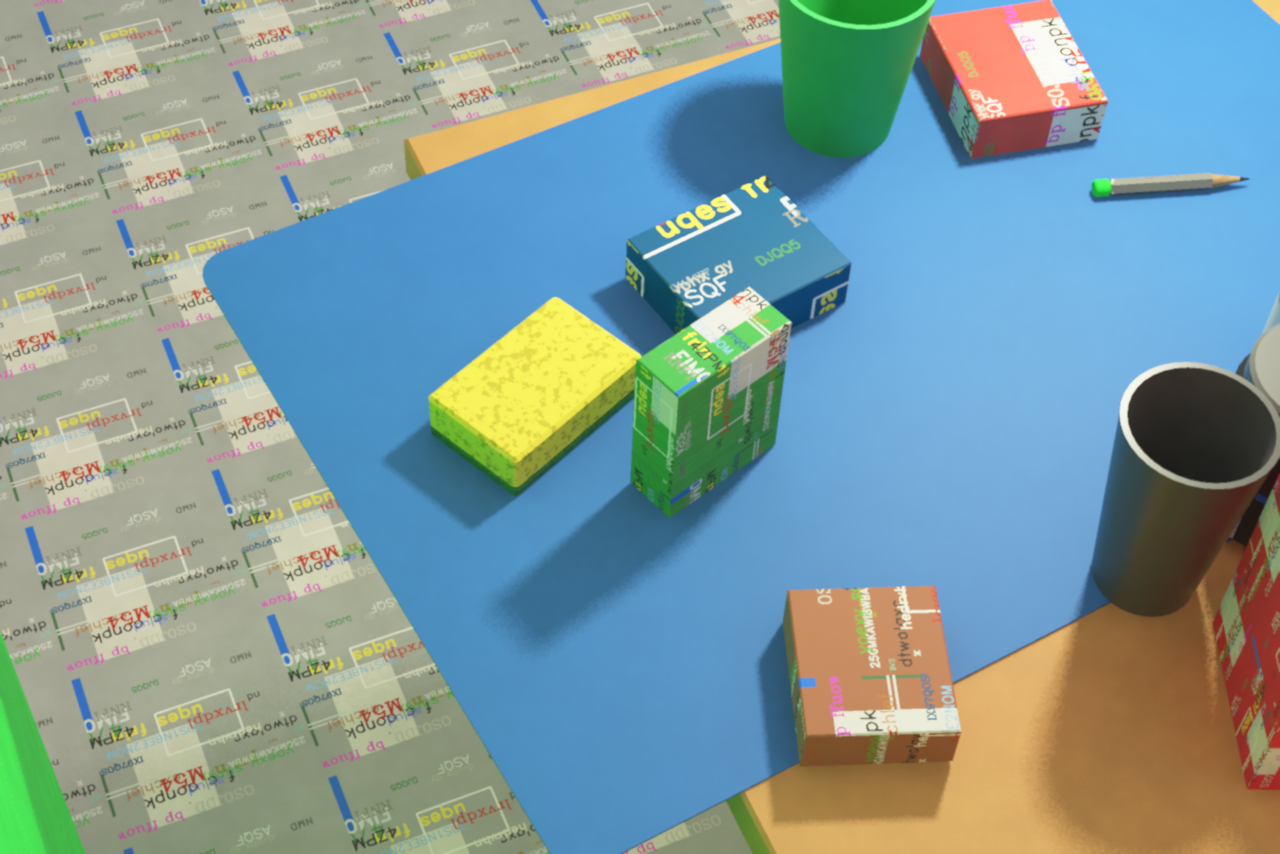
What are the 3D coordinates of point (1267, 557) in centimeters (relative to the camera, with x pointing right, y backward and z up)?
(27.0, -89.3, -5.6)

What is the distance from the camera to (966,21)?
118.4cm

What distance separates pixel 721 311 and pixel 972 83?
280mm

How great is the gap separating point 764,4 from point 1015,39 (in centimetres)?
114.1

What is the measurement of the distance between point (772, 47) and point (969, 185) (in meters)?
0.152

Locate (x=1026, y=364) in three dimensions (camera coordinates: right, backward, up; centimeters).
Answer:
(19.8, -106.4, 3.2)

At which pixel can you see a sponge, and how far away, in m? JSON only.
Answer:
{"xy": [534, 395], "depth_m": 1.003}

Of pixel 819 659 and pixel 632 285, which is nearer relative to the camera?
pixel 819 659

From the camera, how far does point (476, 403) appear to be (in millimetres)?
999

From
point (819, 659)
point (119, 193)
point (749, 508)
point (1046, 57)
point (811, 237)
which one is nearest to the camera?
point (819, 659)

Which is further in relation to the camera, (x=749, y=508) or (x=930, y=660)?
(x=749, y=508)

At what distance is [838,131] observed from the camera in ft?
3.724

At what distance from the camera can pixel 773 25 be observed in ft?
7.434

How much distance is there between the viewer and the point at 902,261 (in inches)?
43.55

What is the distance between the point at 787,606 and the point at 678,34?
4.609ft

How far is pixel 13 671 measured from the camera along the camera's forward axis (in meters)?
1.355

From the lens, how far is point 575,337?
1.027 m

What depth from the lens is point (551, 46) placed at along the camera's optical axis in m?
2.233

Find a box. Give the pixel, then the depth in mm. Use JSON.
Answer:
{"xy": [870, 676], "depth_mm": 913}
